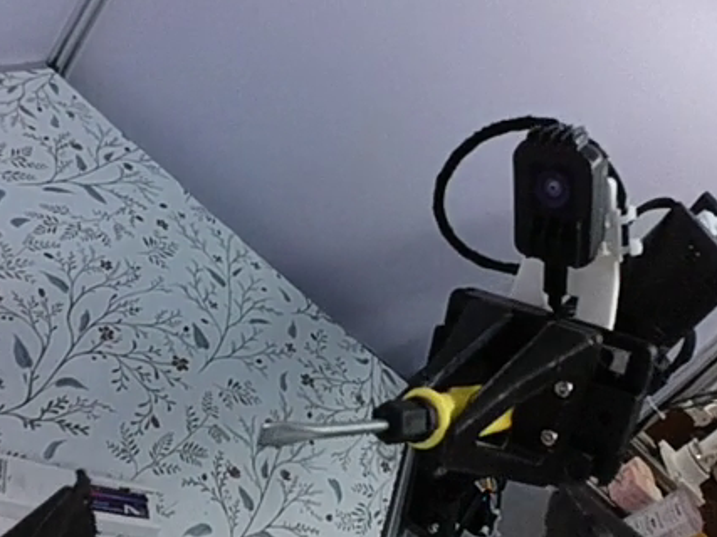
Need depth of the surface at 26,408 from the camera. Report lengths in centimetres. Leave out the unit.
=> 36
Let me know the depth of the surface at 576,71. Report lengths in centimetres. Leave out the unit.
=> 65
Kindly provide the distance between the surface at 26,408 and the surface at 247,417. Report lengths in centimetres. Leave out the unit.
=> 21
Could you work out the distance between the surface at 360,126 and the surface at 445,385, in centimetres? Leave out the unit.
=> 58
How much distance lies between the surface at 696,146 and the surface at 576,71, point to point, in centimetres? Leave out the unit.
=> 19
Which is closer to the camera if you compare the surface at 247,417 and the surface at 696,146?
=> surface at 247,417
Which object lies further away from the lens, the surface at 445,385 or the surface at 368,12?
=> surface at 368,12
